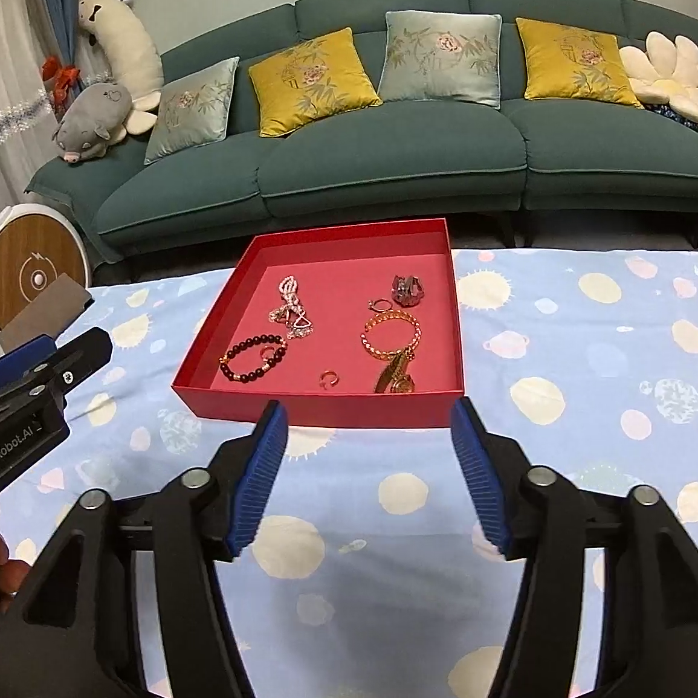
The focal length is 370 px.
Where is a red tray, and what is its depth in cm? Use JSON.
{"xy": [344, 268], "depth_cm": 45.3}
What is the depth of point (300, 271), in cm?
46.3
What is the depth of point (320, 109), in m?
1.102
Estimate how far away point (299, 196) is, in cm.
93.9
